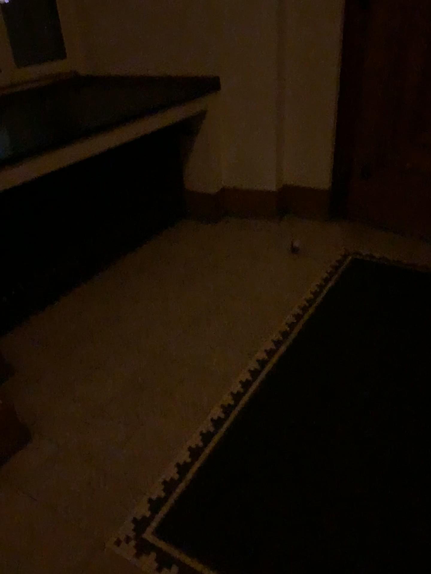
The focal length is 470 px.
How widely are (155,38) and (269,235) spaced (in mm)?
1501

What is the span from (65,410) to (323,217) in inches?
86.3

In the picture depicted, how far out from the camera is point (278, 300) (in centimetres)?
251

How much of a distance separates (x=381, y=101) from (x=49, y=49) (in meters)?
2.33

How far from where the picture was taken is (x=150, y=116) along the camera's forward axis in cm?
264

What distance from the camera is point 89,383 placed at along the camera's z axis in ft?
6.74

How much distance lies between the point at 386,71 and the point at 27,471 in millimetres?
2740

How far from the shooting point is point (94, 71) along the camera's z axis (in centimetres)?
336

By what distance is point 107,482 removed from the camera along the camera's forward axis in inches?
64.3

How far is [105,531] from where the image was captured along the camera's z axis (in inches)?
58.3

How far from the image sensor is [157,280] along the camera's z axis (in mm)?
2744

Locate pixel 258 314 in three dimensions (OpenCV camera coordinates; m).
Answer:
(0.22, 0.17, 2.42)

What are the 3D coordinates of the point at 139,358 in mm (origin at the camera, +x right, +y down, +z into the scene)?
(-346, 358, 2176)

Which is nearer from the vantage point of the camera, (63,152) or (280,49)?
(63,152)

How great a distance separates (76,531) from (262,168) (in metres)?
2.52

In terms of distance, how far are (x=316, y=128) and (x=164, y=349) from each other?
1.86 m

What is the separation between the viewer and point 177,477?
1634 millimetres

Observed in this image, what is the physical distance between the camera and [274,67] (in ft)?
9.73

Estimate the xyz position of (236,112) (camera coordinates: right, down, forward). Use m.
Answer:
(0.14, -1.13, 3.16)
